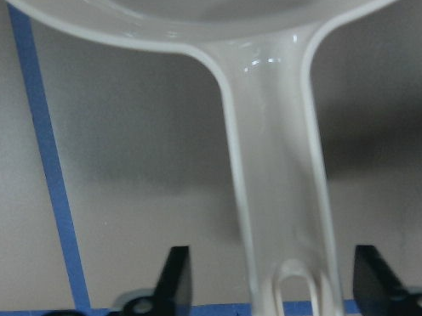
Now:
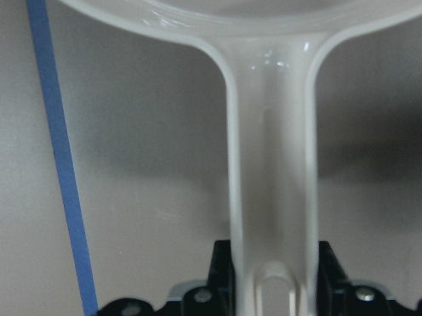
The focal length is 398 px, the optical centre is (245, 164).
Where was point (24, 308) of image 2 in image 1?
[9, 287]
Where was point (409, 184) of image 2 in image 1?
[401, 140]
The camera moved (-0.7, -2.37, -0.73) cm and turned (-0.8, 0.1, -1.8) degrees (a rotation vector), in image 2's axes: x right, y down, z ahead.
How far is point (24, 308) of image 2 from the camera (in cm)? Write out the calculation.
In image 1: (9, 287)
Lens distortion: small
Corrected for the turn = (9, 287) rotated by (0.8, -0.1, 1.8) degrees = (5, 274)
Disparity in y = 274 − 308 = -34 px
Pixels from centre = 274 − 164 = 110 px
Depth = (focal length × move down − pixels from centre × move ahead) / disparity = (398 × (-2.37) − 110 × (-0.73)) / (-34) = (-943.26 − (-80.3)) / (-34) = -862.96 / (-34) = 25.4 cm
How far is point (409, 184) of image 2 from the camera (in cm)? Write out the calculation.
In image 1: (401, 140)
Lens distortion: small
Corrected for the turn = (401, 140) rotated by (0.8, -0.1, 1.8) degrees = (401, 139)
Disparity in y = 139 − 184 = -45 px
Pixels from centre = 139 − 164 = -25 px
Depth = (focal length × move down − pixels from centre × move ahead) / disparity = (398 × (-2.37) − (-25) × (-0.73)) / (-45) = (-943.26 − 18.25) / (-45) = -961.51 / (-45) = 21.4 cm
